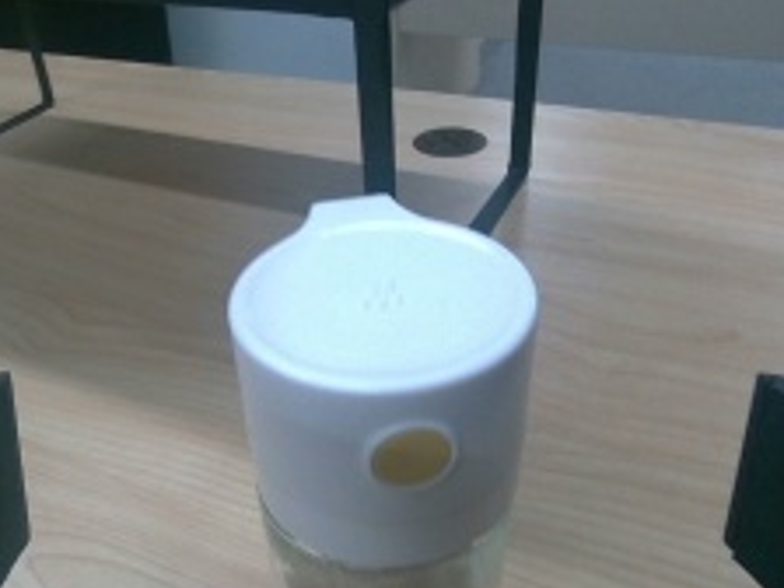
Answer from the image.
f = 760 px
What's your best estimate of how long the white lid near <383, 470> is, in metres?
It's about 0.090 m long.
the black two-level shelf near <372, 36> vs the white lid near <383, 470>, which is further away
The black two-level shelf, I'd say.
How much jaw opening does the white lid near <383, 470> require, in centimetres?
I'd say 5.8 cm.
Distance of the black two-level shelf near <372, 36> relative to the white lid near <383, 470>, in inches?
My estimate is 7.1 in.
